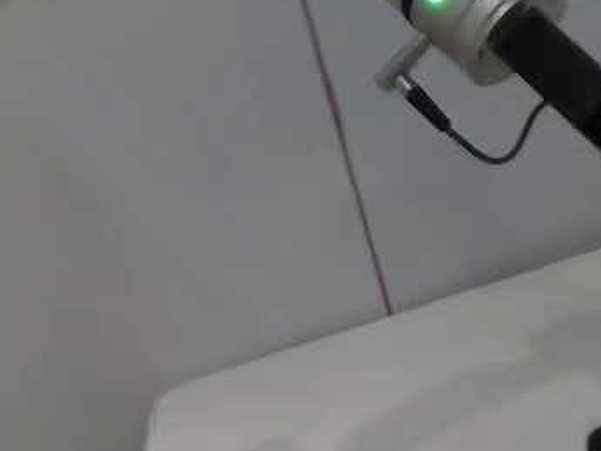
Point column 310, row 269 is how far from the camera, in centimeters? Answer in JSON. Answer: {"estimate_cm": 86.2}
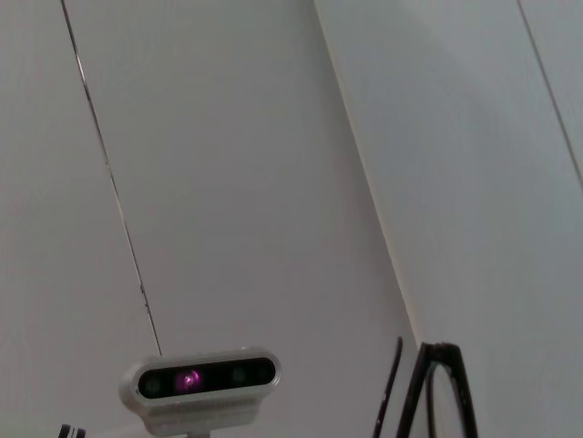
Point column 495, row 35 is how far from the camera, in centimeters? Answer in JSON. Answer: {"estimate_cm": 45.6}
